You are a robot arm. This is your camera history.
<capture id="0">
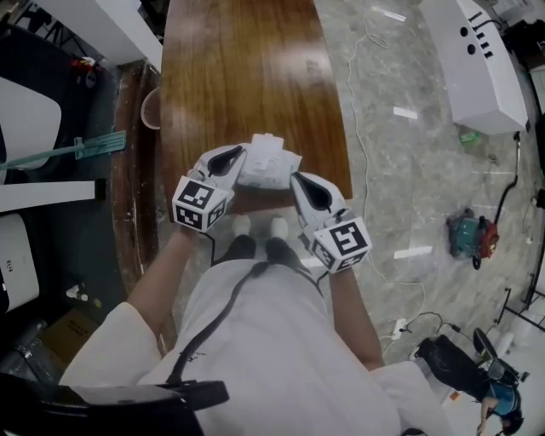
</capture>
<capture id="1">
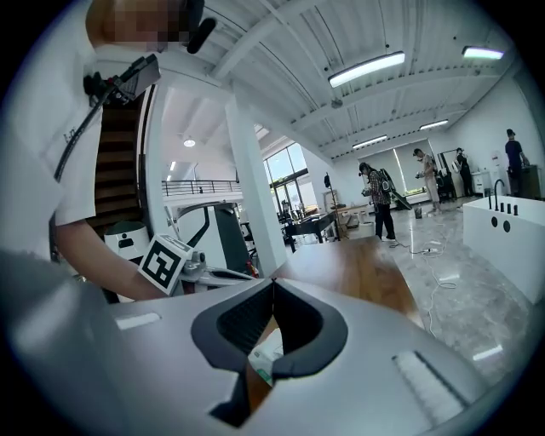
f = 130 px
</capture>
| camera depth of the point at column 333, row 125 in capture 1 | 274 centimeters |
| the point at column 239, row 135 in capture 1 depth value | 124 centimeters |
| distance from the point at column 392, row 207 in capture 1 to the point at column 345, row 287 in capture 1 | 572 centimeters |
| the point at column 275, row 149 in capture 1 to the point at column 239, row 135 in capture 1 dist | 586 centimeters |
